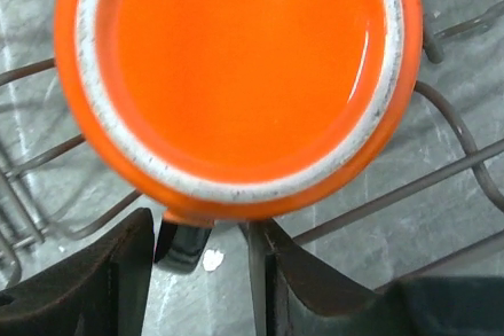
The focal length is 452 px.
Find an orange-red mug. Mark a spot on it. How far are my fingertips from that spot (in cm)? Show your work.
Where the fingertips would meet: pixel (208, 217), depth ≈ 14.9 cm
Orange-red mug: pixel (238, 32), depth ≈ 10.4 cm
Ahead = object depth - fingertip depth = 10.4 - 14.9 = -4.5 cm
Right of the fingertips ≈ 0.8 cm
Down from the fingertips ≈ -4.8 cm
Total distance = sqrt(ahead^2 + right^2 + down^2) = sqrt((-4.5)^2 + 0.8^2 + (-4.8)^2) = 6.6 cm
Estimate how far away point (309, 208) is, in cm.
20.5
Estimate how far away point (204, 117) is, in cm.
10.5
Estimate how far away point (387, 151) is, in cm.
20.1
